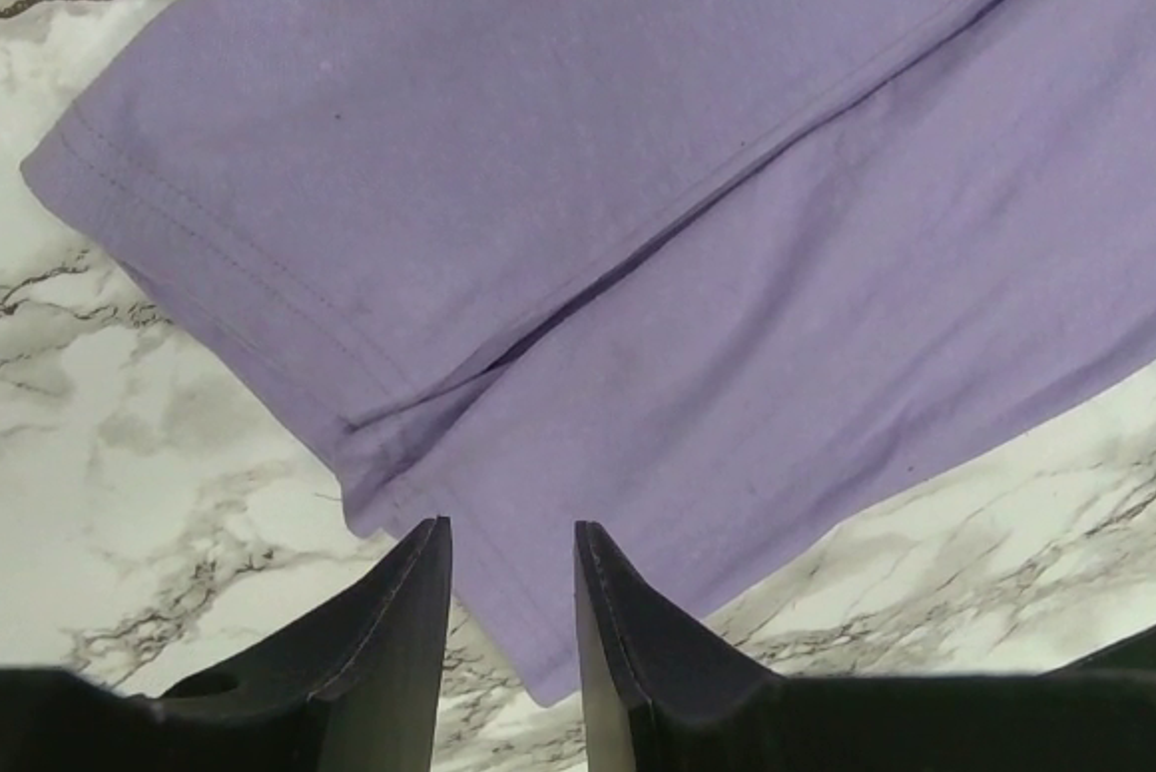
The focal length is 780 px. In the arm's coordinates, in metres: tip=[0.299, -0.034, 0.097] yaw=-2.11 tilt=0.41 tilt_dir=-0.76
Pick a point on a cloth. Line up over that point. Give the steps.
Cloth: at (688, 250)
Going straight down, the gripper lands at: (497, 385)
Error right in the picture ≈ 0.052 m
Error up in the picture ≈ 0.034 m
Picture right, in the arm's axes = (cos(yaw), sin(yaw)) = (cos(-2.11), sin(-2.11)) = (-0.513, -0.858)
Picture up, in the arm's axes = (-sin(yaw), cos(yaw)) = (0.858, -0.513)
Move = error right × picture right + error up × picture up = 0.052 × (-0.513, -0.858) + 0.034 × (0.858, -0.513) = (0.002, -0.062) m
Target = tip + move = (0.299, -0.034) + (0.002, -0.062) = (0.301, -0.096) m
Distance to move = √(0.002² + (-0.062)²) = 0.062 m
Lined up already (within 0.02 m)? 0.062 ≥ 0.02, so no
